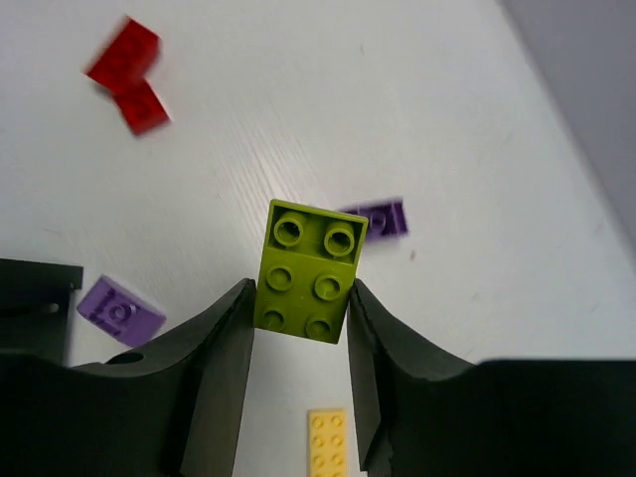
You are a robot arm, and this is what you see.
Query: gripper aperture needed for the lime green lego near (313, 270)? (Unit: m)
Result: That'd be about 0.030 metres.
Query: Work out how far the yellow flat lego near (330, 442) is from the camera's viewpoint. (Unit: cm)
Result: I'd say 33.3 centimetres.
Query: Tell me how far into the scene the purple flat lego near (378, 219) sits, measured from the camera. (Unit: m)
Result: Depth: 0.327 metres.
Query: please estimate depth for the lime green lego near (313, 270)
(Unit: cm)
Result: It's about 12.6 centimetres away.
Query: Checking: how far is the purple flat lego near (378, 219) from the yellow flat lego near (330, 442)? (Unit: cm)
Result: Best guess: 19.6 centimetres.
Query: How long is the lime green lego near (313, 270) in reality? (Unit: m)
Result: Around 0.044 metres long.
